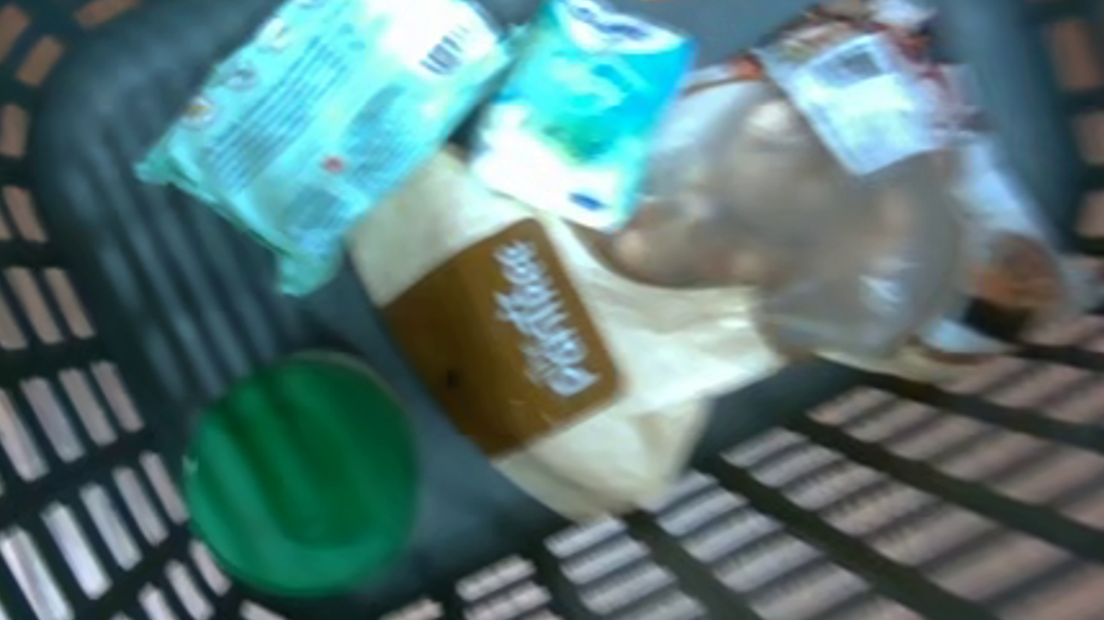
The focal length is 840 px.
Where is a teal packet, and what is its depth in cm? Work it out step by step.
Pixel: (330, 106)
Opposite edges: (249, 39), (409, 174)
Span in pixels = √((409 − 249)² + (174 − 39)²) = 209 px
Real span ≈ 6.8 cm
Distance from the camera = focal length × real span / span in pixels = 840 × 6.8 / 209 = 27.3 cm
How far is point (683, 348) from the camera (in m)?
0.261
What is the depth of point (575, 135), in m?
0.274
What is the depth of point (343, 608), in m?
0.318
